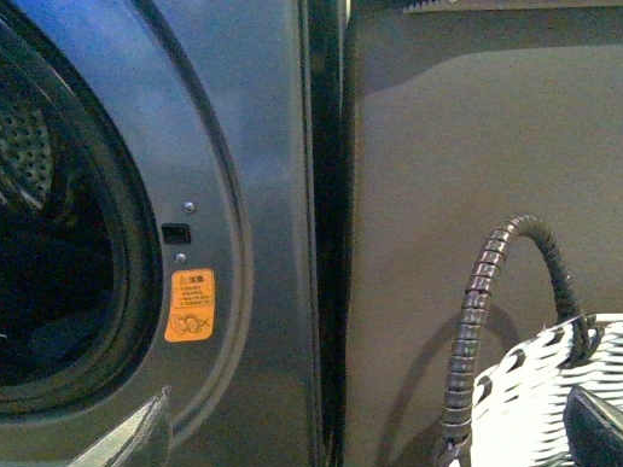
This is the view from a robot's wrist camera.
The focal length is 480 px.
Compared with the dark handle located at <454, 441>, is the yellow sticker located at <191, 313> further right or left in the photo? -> left
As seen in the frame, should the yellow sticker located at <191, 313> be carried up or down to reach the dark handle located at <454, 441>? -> down
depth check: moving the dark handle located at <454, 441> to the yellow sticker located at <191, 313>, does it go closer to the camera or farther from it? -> farther
